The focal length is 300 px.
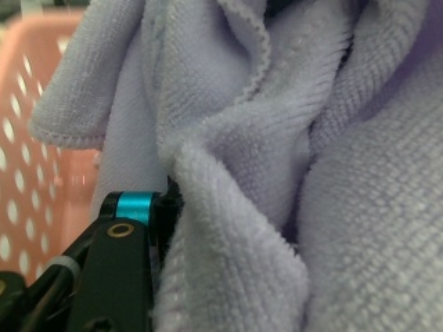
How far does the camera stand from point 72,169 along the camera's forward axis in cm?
19.7

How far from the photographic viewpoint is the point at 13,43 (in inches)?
5.53

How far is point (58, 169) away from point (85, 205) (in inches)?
1.06

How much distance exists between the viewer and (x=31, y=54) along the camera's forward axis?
0.153 meters

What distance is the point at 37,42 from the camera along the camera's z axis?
0.513ft

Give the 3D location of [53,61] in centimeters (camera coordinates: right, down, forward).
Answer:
(-9.4, -5.9, 16.8)

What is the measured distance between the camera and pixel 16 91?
0.139 meters

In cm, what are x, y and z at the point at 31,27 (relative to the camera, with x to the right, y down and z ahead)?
(-9.7, -7.1, 15.2)

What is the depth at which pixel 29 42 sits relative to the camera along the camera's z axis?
0.151m

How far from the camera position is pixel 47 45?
0.530 ft

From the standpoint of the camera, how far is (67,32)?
0.161 meters
